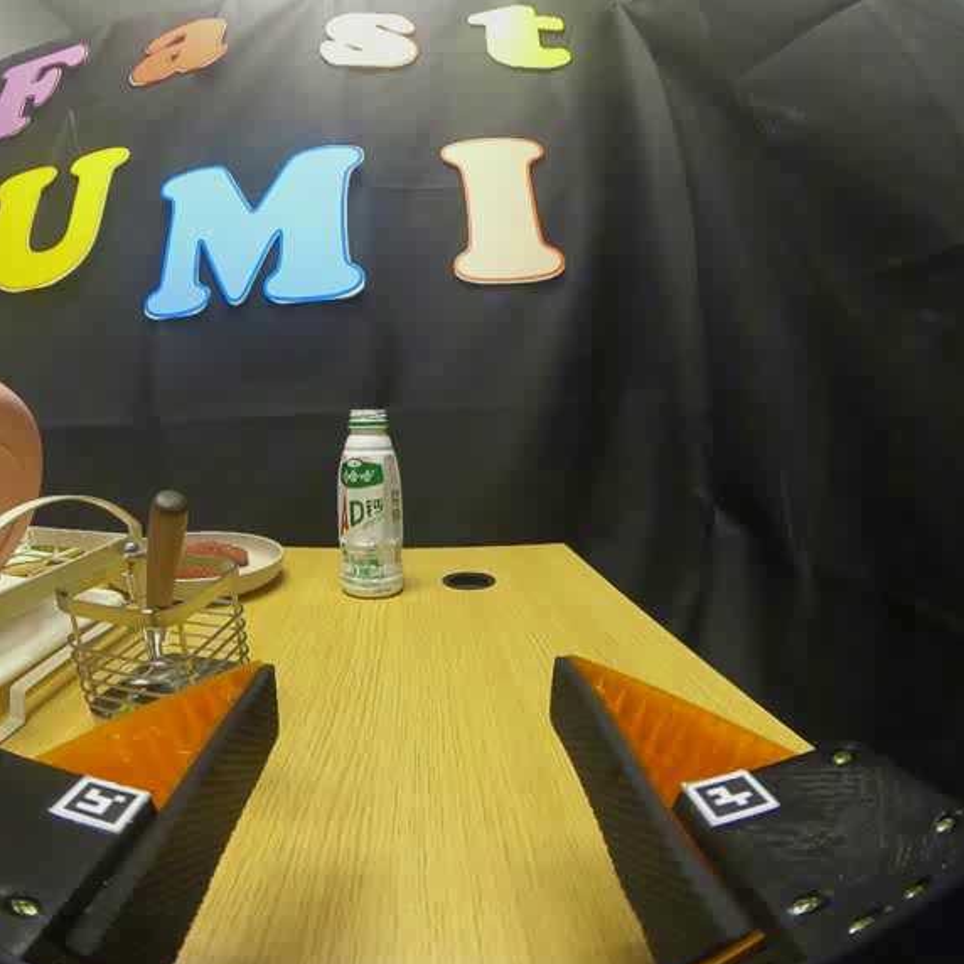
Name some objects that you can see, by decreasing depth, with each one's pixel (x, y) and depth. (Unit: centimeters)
- colorful foam letter: [506, 243], 73.8 cm
- colorful foam letter: [302, 211], 73.7 cm
- white green bottle: [368, 479], 49.7 cm
- brown handled utensil: [169, 513], 17.7 cm

